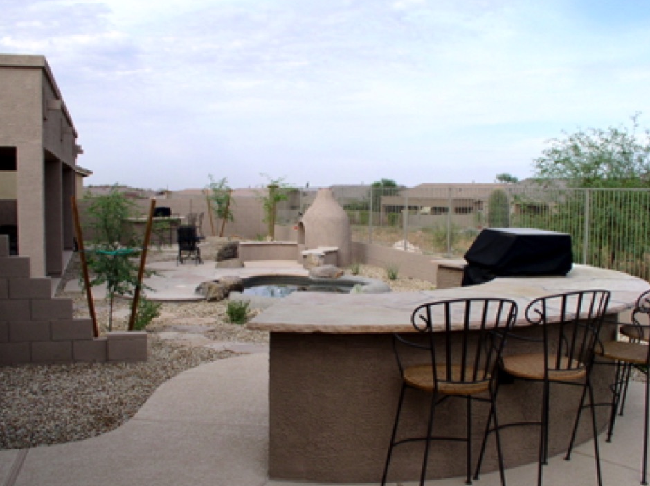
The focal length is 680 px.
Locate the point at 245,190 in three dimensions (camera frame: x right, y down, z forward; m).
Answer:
(-8.69, -5.76, 74.15)

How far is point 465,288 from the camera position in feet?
17.0

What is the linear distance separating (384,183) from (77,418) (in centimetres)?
5161

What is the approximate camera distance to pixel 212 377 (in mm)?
6420

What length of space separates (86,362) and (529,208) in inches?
353

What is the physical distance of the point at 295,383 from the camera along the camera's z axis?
12.7 feet

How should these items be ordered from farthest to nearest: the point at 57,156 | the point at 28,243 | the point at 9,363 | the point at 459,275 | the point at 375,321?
the point at 57,156 → the point at 28,243 → the point at 459,275 → the point at 9,363 → the point at 375,321

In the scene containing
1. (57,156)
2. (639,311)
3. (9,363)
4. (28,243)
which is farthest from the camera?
(57,156)

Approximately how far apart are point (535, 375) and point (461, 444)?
0.64 meters

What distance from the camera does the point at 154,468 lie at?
421cm

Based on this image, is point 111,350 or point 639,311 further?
point 111,350

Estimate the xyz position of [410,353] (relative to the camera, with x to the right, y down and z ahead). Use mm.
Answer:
(493, 640, 3932)

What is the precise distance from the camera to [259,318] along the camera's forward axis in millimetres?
3822

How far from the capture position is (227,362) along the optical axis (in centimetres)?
707

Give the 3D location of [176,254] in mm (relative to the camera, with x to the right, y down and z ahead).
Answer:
(-4737, 366, 21541)

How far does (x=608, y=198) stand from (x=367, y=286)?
14.1 ft

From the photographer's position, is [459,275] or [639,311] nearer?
[639,311]

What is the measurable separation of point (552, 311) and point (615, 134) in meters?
12.4

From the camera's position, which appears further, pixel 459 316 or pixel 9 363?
pixel 9 363

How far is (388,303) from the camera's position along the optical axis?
175 inches

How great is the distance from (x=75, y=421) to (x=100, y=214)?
3.14m

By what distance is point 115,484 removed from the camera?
13.0 feet

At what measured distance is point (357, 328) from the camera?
3.69 metres
